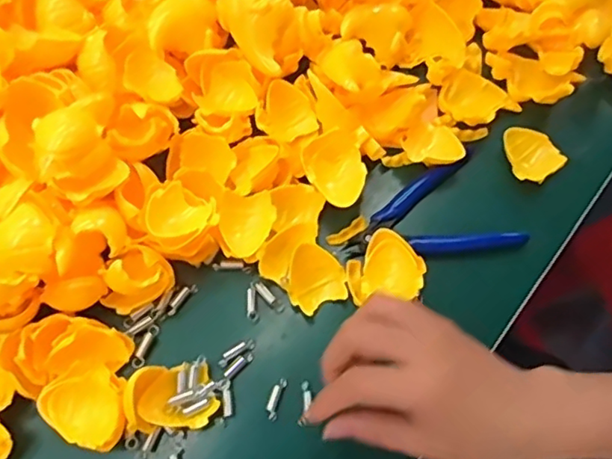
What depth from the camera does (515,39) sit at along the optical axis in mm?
426

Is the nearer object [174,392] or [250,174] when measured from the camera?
[174,392]

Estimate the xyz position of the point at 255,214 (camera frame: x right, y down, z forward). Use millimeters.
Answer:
(-33, -10, 393)

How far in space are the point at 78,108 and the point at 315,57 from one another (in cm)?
17.2

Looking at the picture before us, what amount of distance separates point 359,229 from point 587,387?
17.4 centimetres

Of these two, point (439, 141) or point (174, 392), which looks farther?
point (439, 141)

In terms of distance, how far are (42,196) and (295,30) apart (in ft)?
0.667

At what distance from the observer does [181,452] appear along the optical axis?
0.358m

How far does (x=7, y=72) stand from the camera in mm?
370

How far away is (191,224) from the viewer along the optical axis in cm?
38.0

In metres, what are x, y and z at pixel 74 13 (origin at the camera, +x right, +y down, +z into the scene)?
(-0.160, -0.150, 0.409)

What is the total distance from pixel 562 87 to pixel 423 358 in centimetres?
24.2

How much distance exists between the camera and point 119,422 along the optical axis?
13.41 inches

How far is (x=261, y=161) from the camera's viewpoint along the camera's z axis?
41.6 centimetres

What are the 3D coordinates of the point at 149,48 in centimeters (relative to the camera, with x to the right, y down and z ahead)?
(-10.8, -12.4, 40.4)

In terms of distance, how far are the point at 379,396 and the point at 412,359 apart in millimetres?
25

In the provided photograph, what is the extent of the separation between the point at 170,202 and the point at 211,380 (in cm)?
11.8

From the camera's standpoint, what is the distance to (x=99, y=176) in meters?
0.369

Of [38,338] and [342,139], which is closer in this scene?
[38,338]

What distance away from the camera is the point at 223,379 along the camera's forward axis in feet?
1.207

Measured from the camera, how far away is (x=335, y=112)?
0.394 metres
